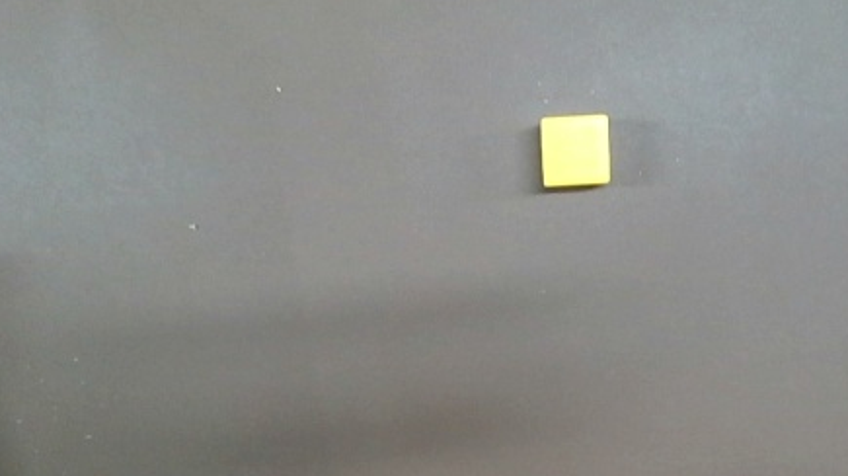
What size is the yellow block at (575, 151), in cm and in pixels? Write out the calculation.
Real size ≈ 5.2 cm
Endpoints: (573, 115), (577, 185)
Size in the image = sqrt((577 - 573)^2 + (185 - 115)^2) = 70 px
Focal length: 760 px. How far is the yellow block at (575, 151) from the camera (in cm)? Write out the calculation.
Distance = focal length * real size / size in the image = 760 * 5.2 / 70 = 56.5 cm
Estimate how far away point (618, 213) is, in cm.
60.9
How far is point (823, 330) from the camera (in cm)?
62.3
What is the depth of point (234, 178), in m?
0.615
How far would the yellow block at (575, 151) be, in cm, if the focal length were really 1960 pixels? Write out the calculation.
Distance = focal length * real size / size in the image = 1960 * 5.2 / 70 = 145.6 cm
